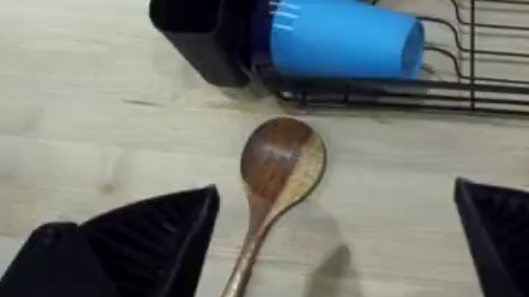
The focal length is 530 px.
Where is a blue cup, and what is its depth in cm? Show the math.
Location: (325, 35)
Opposite edges: (251, 29), (423, 39)
Size in the image = sqrt((423 - 251)^2 + (39 - 29)^2) = 172 px
True size ≈ 13.1 cm
Depth = focal length * true size / size in the image = 530 * 13.1 / 172 = 40.4 cm
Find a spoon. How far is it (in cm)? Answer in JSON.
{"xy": [283, 157], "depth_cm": 44.6}
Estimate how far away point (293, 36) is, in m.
0.40
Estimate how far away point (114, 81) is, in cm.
49.9
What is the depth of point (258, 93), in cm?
48.5
